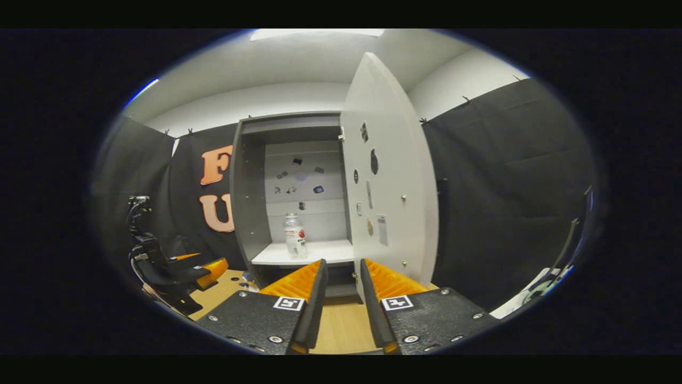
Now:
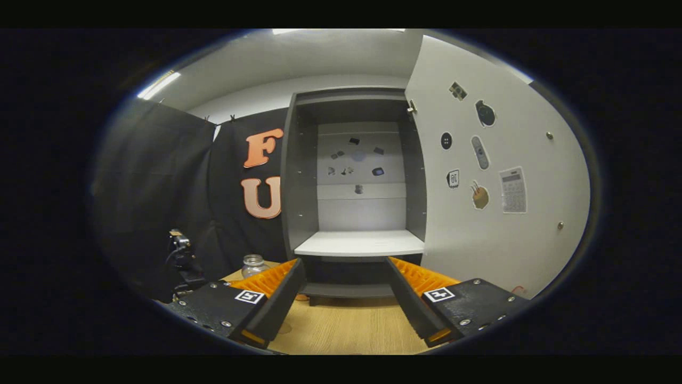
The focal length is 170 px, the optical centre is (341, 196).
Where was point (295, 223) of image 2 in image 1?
[248, 238]
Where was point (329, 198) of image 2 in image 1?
[277, 214]
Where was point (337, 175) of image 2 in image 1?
[283, 193]
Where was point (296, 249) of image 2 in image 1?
[253, 260]
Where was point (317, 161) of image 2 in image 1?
[264, 181]
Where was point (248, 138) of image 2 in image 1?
[204, 155]
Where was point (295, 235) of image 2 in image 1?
[250, 248]
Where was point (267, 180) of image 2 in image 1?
[223, 197]
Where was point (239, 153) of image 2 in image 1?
[196, 169]
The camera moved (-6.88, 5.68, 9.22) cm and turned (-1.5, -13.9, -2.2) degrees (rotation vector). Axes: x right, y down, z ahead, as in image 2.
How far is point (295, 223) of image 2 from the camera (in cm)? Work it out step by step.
Same point in image 1: (248, 238)
Lens distortion: too large to triangulate
Estimated depth ≈ 46.7 cm
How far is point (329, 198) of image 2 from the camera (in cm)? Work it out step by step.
Same point in image 1: (277, 214)
Lens distortion: small
Without the rotation = (277, 214) rotated by (1.5, 13.9, 2.2) degrees = (321, 207)
Parallax in y = 207 − 198 = 9 px, too small to triangulate
Estimated depth ≈ 69.2 cm
